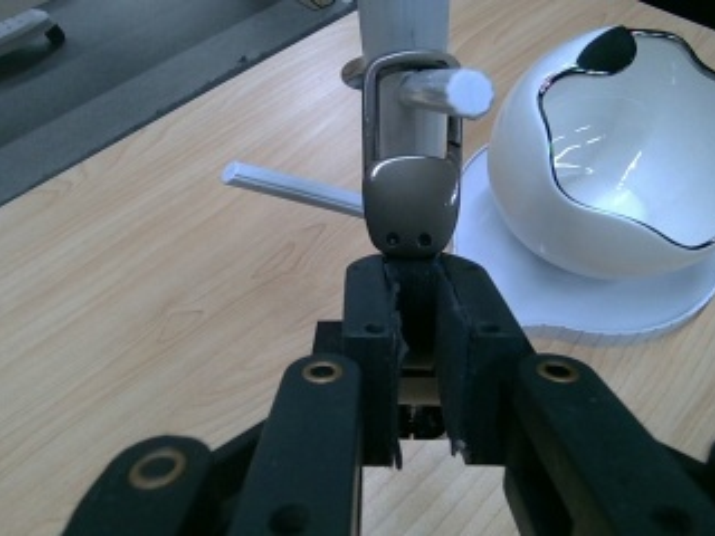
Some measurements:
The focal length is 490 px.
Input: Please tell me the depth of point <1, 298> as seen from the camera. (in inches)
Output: 12.6in
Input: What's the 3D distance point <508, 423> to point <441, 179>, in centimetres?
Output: 4.8cm
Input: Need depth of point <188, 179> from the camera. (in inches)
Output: 14.4in
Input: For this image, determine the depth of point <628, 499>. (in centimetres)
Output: 4.9cm
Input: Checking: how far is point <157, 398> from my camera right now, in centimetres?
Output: 27.3cm
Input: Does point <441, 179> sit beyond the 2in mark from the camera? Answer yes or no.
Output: yes
